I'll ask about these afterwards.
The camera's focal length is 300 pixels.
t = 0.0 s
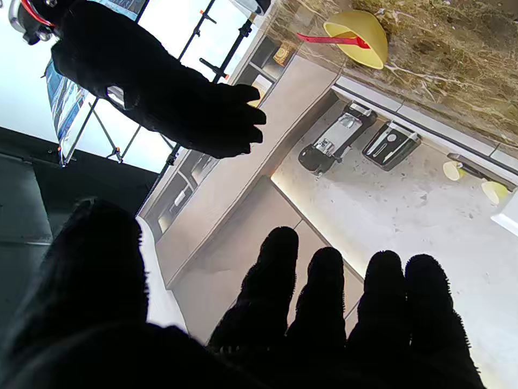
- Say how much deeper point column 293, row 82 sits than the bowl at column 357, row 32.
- 56.5 centimeters
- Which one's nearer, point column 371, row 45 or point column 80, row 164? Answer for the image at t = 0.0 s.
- Point column 371, row 45
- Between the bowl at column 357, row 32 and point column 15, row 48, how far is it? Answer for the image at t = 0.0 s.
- 364.4 centimeters
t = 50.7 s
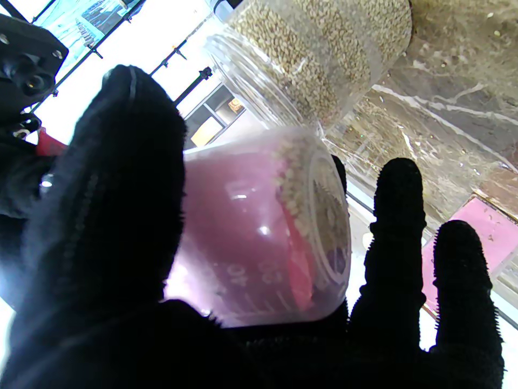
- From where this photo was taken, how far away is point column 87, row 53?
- 180.3 centimeters
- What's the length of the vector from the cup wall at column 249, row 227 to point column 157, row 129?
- 3.5 centimeters
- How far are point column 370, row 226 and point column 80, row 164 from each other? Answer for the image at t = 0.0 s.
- 360.5 centimeters
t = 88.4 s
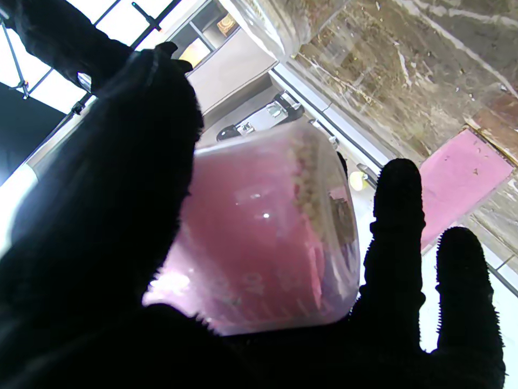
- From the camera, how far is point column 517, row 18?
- 12.1 centimeters
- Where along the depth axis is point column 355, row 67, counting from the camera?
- 33.4 centimeters
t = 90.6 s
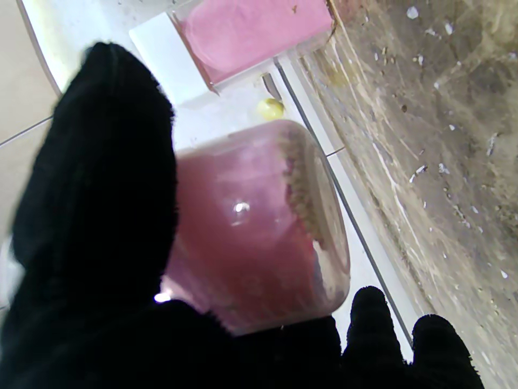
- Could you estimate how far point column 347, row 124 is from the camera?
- 32.5 centimeters
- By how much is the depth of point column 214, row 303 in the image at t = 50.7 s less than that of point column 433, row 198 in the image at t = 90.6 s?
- 9.2 centimeters
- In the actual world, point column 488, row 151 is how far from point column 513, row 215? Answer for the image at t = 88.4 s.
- 11.7 centimeters
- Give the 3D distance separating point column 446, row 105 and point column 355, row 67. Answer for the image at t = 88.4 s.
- 13.5 centimeters
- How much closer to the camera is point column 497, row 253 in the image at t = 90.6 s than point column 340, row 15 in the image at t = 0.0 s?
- 24.9 centimeters
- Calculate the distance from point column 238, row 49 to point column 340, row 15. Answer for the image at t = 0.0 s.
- 69.5 centimeters
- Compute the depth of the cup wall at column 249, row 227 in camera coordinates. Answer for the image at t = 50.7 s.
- 8.6 centimeters
